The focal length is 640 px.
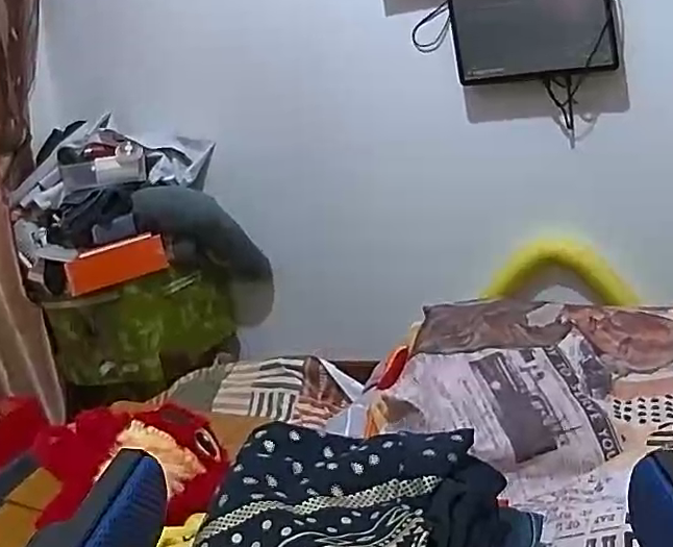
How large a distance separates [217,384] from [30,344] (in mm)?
813

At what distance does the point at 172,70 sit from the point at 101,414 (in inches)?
55.93

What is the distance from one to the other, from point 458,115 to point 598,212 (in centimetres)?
44.2

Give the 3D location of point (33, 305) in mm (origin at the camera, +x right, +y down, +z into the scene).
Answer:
(-925, 93, 1799)

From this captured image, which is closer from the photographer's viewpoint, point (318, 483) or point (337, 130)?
point (318, 483)

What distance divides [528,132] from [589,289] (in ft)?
1.430

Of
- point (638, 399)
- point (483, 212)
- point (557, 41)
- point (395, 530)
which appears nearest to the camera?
point (395, 530)

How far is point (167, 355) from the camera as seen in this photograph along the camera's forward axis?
1.723m

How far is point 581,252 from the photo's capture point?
1568 millimetres

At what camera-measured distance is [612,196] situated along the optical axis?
59.37 inches

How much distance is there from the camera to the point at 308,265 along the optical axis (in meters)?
1.938

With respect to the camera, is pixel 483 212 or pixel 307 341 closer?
pixel 483 212

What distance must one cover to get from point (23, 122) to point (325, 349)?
133.2cm

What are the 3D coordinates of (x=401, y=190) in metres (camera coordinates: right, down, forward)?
(0.178, -0.230, 1.749)

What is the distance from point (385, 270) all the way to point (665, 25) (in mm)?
1019

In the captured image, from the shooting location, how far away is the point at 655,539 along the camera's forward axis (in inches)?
4.22

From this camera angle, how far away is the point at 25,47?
6.630 feet

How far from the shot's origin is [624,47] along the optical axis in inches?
54.43

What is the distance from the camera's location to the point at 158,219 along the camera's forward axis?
5.647 feet

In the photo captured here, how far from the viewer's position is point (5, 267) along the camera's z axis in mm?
1765

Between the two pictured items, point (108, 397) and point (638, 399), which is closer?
point (638, 399)

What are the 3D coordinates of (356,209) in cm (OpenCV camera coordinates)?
(5.7, -18.1, 182.0)

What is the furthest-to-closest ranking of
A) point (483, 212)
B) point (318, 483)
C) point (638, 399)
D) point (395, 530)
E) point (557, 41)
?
point (483, 212), point (557, 41), point (638, 399), point (318, 483), point (395, 530)
